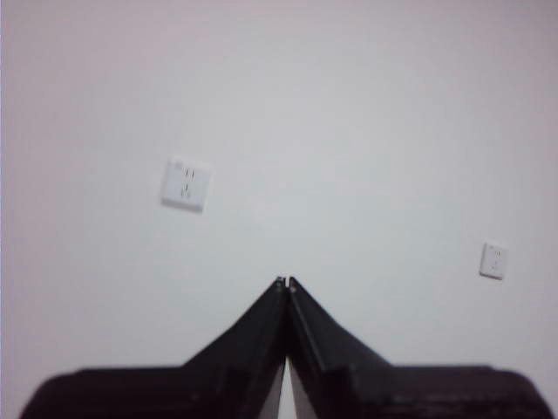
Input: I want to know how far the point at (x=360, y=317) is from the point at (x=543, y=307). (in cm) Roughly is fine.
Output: About 57 cm
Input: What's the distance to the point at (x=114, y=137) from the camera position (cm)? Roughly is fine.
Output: About 78 cm
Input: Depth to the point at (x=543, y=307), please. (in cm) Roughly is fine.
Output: About 111 cm
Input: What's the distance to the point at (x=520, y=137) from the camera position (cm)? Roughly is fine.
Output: About 113 cm
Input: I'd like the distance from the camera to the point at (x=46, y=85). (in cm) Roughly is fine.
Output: About 74 cm
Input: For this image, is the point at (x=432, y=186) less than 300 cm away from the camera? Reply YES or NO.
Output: YES
